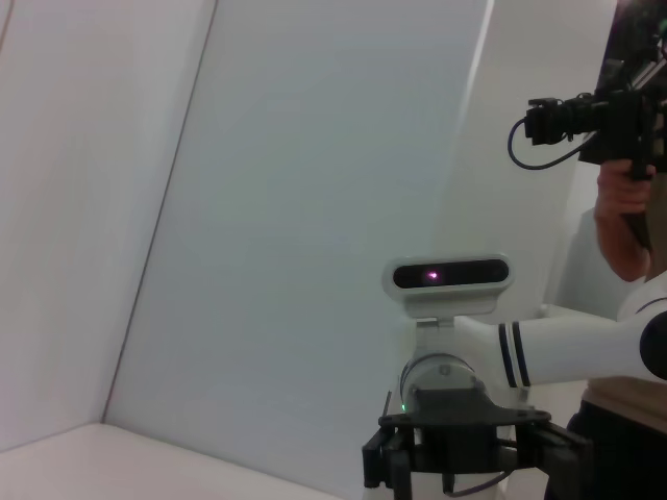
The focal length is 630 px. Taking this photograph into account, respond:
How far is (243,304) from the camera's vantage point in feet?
2.693

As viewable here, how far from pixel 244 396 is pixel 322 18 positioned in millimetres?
493

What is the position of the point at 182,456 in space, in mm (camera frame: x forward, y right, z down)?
(813, -183, 260)

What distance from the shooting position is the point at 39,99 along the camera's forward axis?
0.590m

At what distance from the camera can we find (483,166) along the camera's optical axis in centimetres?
148.6

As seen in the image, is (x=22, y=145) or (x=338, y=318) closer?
(x=22, y=145)

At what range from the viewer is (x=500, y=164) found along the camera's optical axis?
148.0cm

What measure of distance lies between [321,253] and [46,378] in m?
0.351

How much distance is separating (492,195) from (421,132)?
750 millimetres

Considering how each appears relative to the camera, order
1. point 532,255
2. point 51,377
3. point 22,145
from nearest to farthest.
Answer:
point 22,145
point 51,377
point 532,255

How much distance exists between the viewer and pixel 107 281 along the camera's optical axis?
79.2 cm

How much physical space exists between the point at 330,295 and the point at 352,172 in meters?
0.157

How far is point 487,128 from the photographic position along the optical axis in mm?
1489

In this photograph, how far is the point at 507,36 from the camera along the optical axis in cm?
148.0

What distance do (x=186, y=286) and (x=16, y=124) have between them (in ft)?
1.056

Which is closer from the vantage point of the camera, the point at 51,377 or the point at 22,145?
the point at 22,145

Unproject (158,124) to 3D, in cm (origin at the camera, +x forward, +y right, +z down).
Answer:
(79.1, -20.8, -15.9)

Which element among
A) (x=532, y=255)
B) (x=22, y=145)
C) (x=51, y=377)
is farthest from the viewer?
(x=532, y=255)

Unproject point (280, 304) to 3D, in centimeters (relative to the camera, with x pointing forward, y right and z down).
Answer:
(81.0, -5.8, 6.7)

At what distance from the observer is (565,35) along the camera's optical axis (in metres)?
1.441

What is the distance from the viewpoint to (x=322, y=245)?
802 millimetres

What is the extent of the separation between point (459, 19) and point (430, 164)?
0.178 metres

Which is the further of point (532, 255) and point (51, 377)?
point (532, 255)
